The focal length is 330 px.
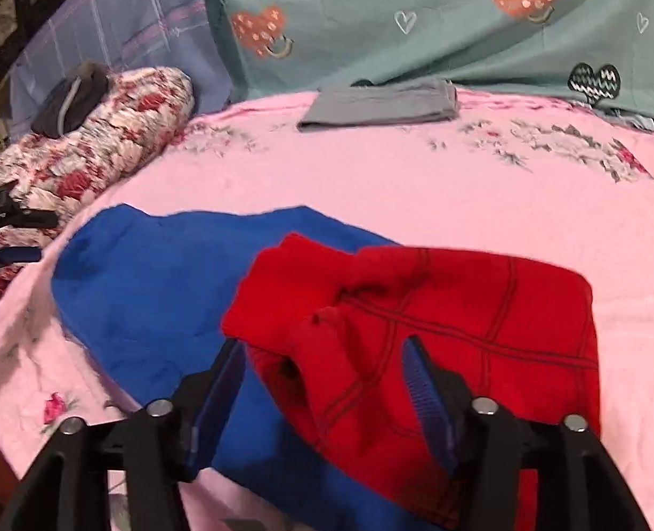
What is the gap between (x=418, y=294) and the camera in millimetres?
161

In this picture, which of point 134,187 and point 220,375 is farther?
point 134,187

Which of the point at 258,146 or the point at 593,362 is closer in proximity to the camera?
the point at 593,362

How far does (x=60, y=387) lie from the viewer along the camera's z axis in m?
0.166

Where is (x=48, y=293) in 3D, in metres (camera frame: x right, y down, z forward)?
(-0.320, 0.034, 0.275)

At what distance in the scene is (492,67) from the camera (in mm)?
494

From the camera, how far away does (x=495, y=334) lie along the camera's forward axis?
0.139 meters

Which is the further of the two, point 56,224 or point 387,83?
point 387,83

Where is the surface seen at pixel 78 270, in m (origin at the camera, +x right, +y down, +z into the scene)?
(-0.231, 0.006, 0.241)

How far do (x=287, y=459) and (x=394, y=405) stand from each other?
4.9cm

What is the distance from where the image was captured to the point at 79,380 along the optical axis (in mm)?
171

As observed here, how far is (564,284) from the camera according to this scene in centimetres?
13.5

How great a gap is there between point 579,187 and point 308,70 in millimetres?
613

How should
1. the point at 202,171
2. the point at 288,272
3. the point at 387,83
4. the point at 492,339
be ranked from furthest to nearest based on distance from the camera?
the point at 387,83 > the point at 202,171 > the point at 288,272 > the point at 492,339

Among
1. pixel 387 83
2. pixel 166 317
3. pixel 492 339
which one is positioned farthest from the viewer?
pixel 387 83

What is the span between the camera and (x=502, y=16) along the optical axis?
41.0 centimetres

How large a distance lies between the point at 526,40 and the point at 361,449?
0.716 meters

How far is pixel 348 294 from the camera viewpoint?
0.168 meters

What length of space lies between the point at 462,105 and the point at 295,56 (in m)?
0.390

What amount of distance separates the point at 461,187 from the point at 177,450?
32.2 centimetres

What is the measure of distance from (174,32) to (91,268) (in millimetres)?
737

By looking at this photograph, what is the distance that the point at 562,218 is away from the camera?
0.784 ft

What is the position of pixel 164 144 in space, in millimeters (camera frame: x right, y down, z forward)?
(-382, -283, 667)
